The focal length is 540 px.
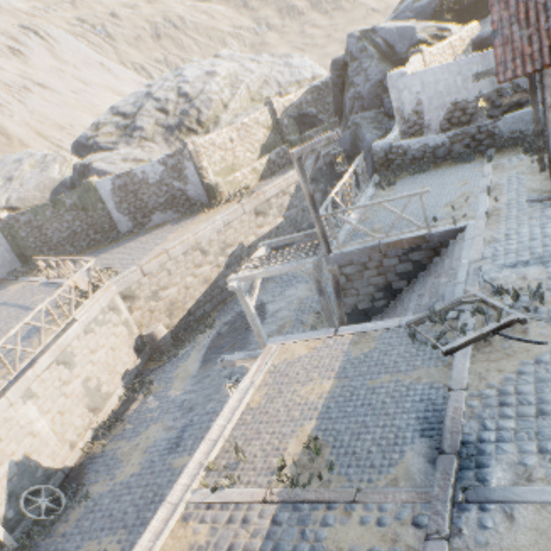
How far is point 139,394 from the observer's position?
19.9m

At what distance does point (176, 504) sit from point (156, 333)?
14.5 m

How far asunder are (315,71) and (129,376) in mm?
26740

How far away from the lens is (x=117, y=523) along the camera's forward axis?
1339 centimetres

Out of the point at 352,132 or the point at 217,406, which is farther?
the point at 352,132

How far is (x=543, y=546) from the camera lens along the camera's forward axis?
529cm

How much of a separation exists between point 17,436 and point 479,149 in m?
17.6

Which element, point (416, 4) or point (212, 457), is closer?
point (212, 457)

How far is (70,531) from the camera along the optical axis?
45.2 ft

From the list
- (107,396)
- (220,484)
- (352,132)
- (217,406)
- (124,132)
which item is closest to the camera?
(220,484)

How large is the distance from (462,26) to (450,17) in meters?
1.65

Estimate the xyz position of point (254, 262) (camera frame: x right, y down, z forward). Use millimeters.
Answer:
(-721, -287, 19181)

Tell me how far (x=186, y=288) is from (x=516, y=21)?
51.7 ft

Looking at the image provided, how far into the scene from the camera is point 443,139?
20.2 metres

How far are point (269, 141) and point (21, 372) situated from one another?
64.7 feet

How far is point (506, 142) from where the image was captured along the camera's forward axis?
19.0 metres

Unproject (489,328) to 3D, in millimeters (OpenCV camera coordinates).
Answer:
(3670, 957, 9181)

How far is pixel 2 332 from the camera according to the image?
2193 centimetres

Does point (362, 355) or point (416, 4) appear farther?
point (416, 4)

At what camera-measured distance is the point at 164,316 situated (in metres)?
23.7

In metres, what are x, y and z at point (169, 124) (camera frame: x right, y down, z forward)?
(-6.54, -8.98, 36.33)

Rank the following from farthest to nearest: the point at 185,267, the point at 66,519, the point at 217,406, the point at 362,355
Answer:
the point at 185,267 → the point at 217,406 → the point at 66,519 → the point at 362,355

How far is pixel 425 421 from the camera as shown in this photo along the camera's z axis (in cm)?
789
